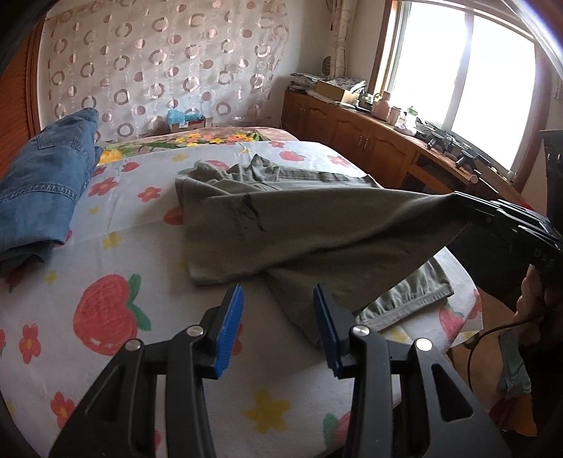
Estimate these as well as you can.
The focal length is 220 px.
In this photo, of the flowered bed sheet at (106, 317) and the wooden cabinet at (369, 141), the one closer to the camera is the flowered bed sheet.
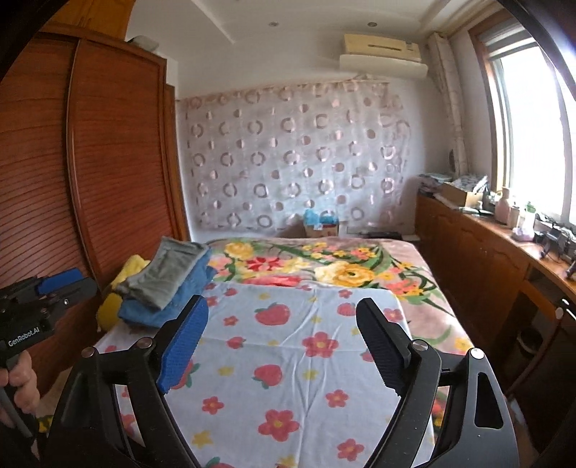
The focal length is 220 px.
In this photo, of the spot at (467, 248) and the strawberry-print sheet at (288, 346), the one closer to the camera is the strawberry-print sheet at (288, 346).
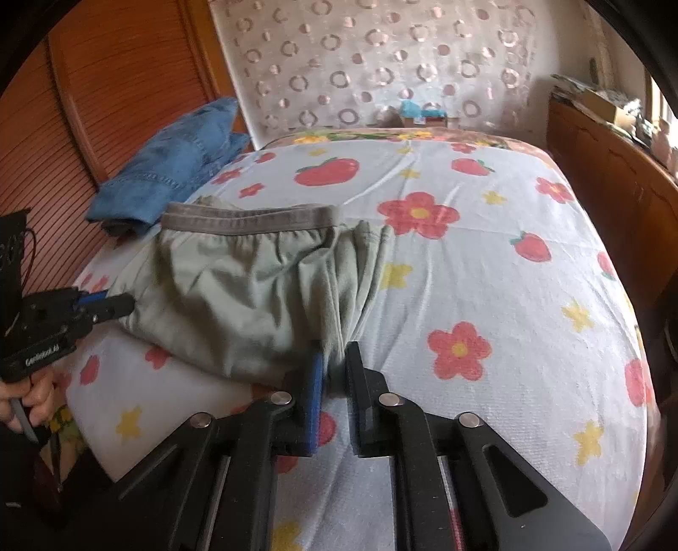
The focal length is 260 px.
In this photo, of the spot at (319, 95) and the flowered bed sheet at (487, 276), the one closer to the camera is the flowered bed sheet at (487, 276).
